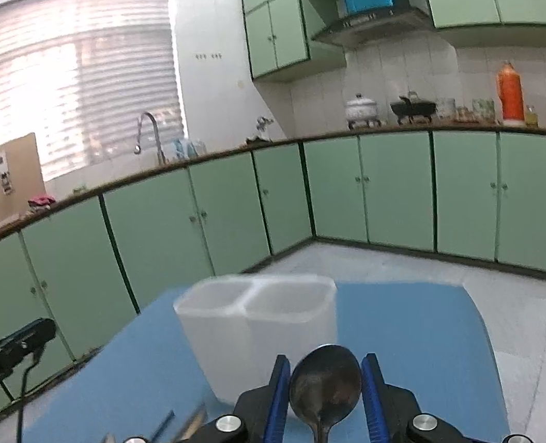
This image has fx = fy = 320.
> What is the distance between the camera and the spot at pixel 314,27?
Roughly 2.081 metres from the viewpoint.
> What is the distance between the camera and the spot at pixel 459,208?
Roughly 1.498 metres from the viewpoint.
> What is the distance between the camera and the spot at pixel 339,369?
Roughly 0.111 metres from the viewpoint.
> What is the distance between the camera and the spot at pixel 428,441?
Roughly 0.054 metres from the viewpoint.
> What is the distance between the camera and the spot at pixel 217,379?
Roughly 0.300 metres from the viewpoint.
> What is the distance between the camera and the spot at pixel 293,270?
Roughly 1.943 metres from the viewpoint.
